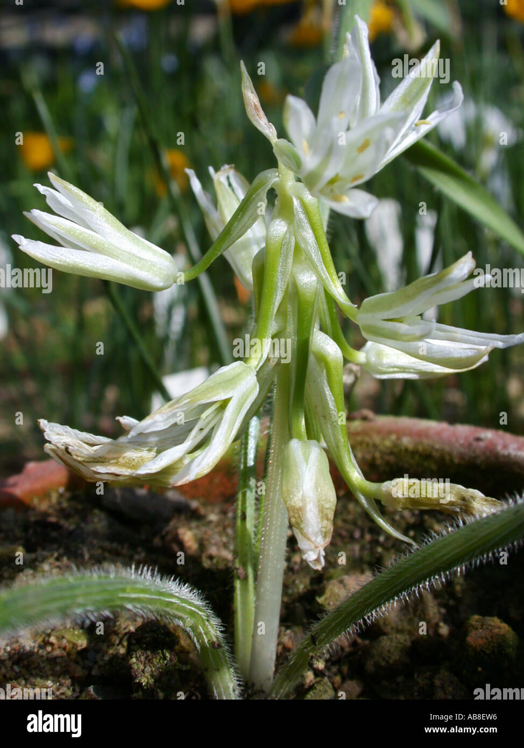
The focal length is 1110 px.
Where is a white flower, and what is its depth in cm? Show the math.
Location: (163, 435)
Edge pixels: (71, 467), (258, 393)
Size in pixels = √((258 − 71)² + (467 − 393)²) = 201 px
Physical size ≈ 2.2 cm
Depth = focal length × physical size / size in pixels = 1110 × 2.2 / 201 = 12.1 cm
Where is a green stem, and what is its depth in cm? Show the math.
Location: (271, 548)
Edge pixels: (262, 690), (285, 364)
Size in pixels = √((285 − 262)² + (690 − 364)²) = 327 px
Physical size ≈ 3.8 cm
Depth = focal length × physical size / size in pixels = 1110 × 3.8 / 327 = 12.9 cm
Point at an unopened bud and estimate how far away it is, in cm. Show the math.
Location: (309, 498)
Edge pixels: (298, 439), (318, 569)
Size in pixels = √((318 − 298)² + (569 − 439)²) = 132 px
Physical size ≈ 1.4 cm
Depth = focal length × physical size / size in pixels = 1110 × 1.4 / 132 = 11.8 cm
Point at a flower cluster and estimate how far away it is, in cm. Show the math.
Location: (284, 302)
Edge pixels: (194, 478), (366, 29)
Size in pixels = √((366 − 194)² + (478 − 29)²) = 481 px
Physical size ≈ 5.2 cm
Depth = focal length × physical size / size in pixels = 1110 × 5.2 / 481 = 12.0 cm
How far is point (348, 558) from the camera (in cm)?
16.0
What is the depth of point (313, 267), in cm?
12.1
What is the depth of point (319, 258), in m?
0.120
